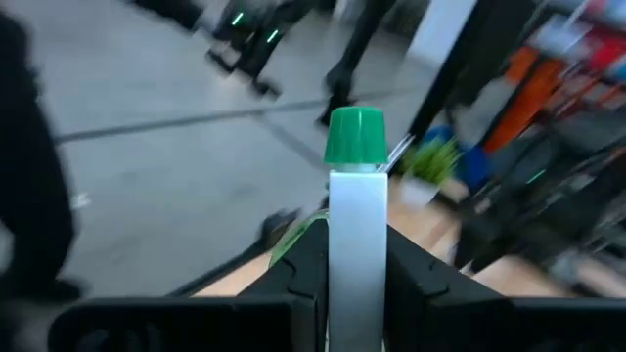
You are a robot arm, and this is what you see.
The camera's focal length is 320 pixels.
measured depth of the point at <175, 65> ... 11.2 feet
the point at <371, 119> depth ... 0.3 feet
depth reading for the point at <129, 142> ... 7.3 feet
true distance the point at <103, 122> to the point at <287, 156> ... 4.5 feet
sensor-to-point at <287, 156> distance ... 8.6 feet
